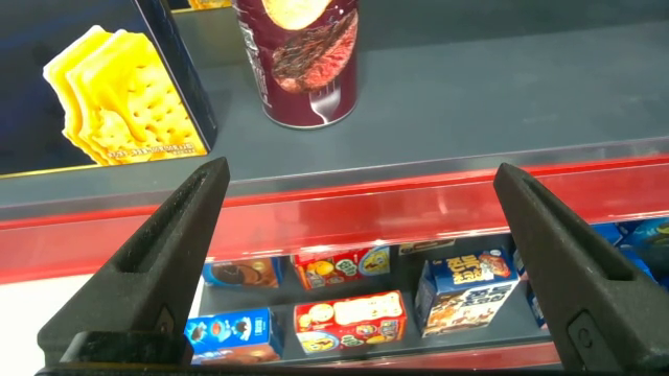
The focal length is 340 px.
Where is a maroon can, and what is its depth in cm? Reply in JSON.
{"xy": [298, 31], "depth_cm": 17.1}
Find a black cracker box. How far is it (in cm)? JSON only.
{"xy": [106, 106], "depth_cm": 17.4}
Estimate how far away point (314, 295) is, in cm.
52.4
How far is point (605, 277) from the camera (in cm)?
7.9
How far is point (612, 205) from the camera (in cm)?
20.0
